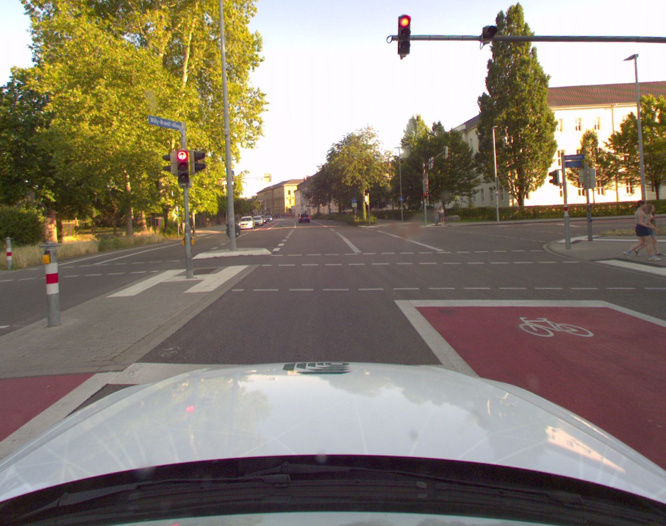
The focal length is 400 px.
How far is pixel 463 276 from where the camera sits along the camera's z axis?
9.61 meters

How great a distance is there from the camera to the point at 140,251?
21.0 m

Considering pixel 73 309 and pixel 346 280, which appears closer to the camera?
pixel 73 309

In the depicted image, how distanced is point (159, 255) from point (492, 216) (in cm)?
3165

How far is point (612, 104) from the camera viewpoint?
51.0 metres

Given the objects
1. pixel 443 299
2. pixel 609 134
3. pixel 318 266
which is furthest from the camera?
pixel 609 134

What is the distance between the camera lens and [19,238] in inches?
1156

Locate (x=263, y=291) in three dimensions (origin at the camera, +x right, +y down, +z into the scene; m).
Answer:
(-1.38, 0.53, 7.97)

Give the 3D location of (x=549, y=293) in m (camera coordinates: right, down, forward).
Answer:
(3.94, 0.50, 7.78)

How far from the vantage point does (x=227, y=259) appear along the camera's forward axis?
14.4 m

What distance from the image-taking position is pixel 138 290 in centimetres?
864

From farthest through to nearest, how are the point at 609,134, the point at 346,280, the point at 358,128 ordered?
the point at 609,134 → the point at 358,128 → the point at 346,280

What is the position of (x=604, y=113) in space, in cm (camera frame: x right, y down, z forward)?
(3445, -1887, 5139)

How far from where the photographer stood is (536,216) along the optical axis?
38.2 meters

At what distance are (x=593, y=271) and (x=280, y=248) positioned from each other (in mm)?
11551

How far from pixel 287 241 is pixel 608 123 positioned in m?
50.5

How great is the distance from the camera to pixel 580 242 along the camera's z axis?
17.6m

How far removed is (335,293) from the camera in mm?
7764

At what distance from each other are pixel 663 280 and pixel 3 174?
50.4 metres

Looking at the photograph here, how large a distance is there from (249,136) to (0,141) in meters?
25.7

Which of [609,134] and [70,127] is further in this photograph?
[609,134]

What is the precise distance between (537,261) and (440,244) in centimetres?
654

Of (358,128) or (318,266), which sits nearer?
(318,266)
